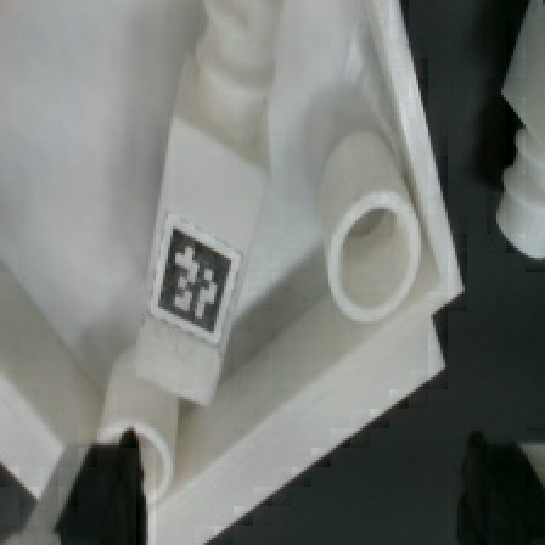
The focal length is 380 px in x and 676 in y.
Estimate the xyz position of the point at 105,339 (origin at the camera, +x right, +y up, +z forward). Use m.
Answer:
(-0.079, -0.019, 0.178)

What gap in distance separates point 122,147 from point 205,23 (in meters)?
0.043

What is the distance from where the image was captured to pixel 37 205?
15.3cm

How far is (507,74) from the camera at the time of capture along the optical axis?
14.9 cm

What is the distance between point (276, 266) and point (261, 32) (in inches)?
2.62

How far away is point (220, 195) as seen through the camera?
0.398ft

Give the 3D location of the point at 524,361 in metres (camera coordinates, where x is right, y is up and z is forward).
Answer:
(0.130, -0.028, 0.202)

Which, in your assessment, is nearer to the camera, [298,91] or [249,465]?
[298,91]

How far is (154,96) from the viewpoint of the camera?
5.58 inches

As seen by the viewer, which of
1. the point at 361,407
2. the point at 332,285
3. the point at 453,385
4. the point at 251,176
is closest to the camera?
the point at 251,176

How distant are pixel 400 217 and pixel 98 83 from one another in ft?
0.365

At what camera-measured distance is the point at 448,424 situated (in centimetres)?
21.6

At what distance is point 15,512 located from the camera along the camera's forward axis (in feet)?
0.729

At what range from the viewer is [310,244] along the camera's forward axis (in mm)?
167

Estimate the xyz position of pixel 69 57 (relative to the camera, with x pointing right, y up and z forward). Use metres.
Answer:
(-0.073, 0.042, 0.135)

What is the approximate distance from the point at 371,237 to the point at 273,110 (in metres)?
0.051

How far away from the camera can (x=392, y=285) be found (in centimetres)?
14.6

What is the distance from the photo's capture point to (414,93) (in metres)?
0.119

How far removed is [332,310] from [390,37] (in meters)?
0.075

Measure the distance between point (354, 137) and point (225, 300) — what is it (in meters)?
0.061

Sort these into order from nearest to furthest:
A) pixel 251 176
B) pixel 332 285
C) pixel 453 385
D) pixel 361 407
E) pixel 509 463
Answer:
pixel 509 463 < pixel 251 176 < pixel 332 285 < pixel 361 407 < pixel 453 385

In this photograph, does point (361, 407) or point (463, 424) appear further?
point (463, 424)

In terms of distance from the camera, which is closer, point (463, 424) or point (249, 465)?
point (249, 465)
